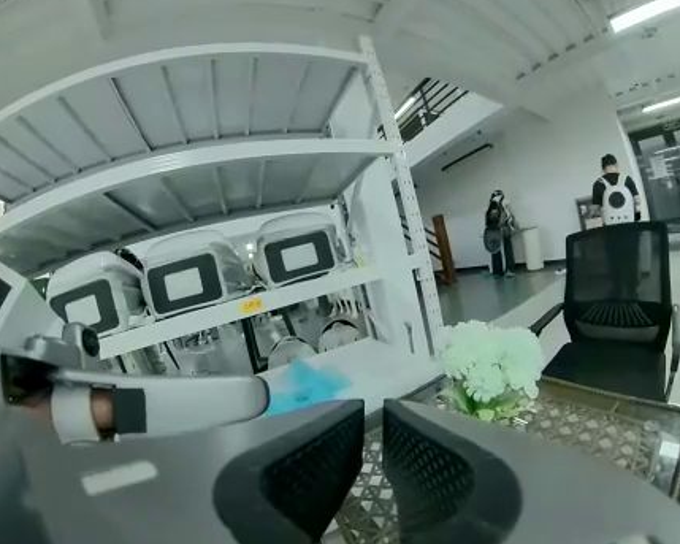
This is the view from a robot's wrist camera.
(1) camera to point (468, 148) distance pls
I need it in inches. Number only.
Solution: 152.1
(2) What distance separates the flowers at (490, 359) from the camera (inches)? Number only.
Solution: 8.9
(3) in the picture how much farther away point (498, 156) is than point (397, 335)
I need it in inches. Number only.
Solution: 87.4
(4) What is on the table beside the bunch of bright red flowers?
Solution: The flowers aren't red; they are a pale, whitish green.
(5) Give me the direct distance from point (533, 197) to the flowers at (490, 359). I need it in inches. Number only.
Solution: 170.8
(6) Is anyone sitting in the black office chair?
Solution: No, the black office chair is empty.
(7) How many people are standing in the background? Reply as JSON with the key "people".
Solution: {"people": 2}
